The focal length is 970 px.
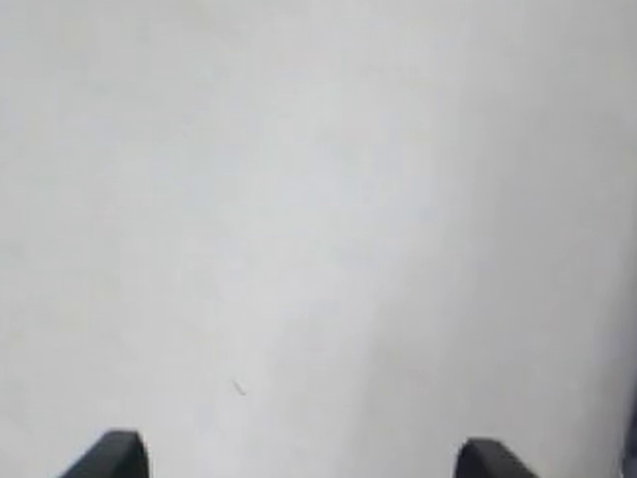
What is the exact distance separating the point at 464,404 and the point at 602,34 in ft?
0.281

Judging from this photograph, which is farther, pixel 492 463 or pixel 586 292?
pixel 586 292

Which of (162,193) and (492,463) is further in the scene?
(162,193)

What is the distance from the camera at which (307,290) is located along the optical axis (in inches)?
8.87

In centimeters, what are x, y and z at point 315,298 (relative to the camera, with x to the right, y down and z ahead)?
(-0.1, 1.4, 22.5)

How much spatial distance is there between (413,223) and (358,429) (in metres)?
0.050

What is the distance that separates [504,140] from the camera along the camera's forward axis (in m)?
0.215

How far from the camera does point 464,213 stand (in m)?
0.218

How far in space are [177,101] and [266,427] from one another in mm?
80

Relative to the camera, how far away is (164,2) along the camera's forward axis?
0.224 m

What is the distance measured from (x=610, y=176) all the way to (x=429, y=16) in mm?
52

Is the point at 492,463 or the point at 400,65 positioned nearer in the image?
the point at 492,463

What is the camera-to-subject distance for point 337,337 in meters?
0.225

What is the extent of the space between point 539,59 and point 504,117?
1.4 cm

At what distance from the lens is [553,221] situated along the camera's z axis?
215mm

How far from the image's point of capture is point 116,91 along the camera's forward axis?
0.228 meters

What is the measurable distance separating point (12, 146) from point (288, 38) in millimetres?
73

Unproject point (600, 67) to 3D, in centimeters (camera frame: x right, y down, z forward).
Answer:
(6.0, -3.6, 21.0)

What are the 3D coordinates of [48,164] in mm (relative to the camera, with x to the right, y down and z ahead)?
(-66, -18, 233)

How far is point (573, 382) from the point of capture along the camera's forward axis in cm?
21.7

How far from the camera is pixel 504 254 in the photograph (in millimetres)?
217
